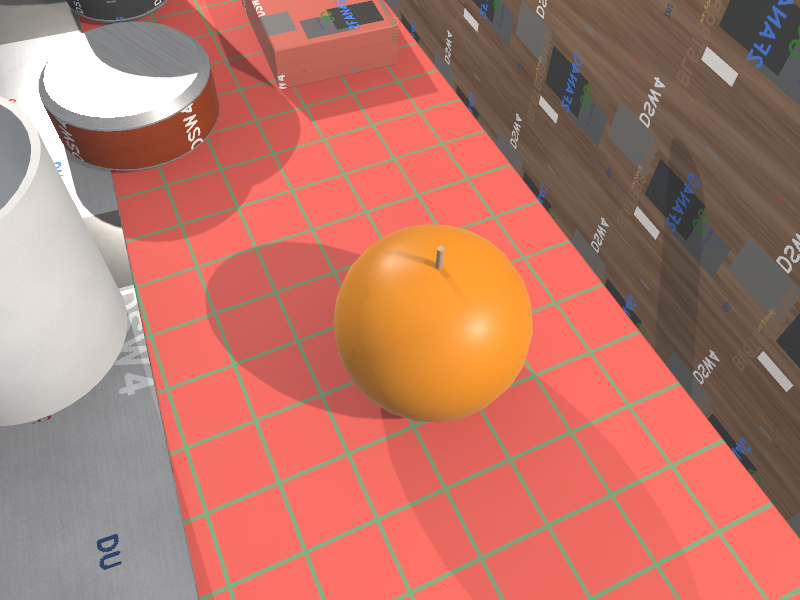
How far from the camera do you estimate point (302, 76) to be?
1.338 ft

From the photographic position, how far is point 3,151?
27.1 centimetres

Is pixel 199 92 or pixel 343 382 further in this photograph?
pixel 199 92

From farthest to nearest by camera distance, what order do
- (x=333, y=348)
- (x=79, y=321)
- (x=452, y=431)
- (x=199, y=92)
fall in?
1. (x=199, y=92)
2. (x=333, y=348)
3. (x=452, y=431)
4. (x=79, y=321)

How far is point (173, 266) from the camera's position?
13.20 inches

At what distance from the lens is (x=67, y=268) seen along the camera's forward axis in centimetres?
25.4

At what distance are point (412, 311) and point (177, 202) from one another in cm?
17.3

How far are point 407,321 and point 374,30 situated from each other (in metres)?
0.226

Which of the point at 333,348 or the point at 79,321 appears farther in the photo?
the point at 333,348

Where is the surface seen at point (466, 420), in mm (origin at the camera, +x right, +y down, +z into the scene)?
(27, 50, 293)

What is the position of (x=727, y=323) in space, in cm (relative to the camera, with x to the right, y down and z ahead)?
(26.4, 1.9, 57.3)

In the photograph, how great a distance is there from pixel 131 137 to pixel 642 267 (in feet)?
1.548

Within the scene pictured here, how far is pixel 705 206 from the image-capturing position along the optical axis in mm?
551

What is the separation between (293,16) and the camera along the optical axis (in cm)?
40.6

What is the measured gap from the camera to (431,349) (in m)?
0.241

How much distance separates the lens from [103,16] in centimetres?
43.0

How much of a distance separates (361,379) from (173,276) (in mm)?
123

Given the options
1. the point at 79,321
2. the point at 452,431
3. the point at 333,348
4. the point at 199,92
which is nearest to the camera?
the point at 79,321

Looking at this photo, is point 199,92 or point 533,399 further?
point 199,92

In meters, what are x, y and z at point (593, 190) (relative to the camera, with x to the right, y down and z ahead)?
(0.186, -0.105, 0.684)

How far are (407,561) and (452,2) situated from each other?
2.339ft

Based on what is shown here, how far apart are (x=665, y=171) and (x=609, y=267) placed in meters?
0.144

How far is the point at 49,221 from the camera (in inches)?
9.40
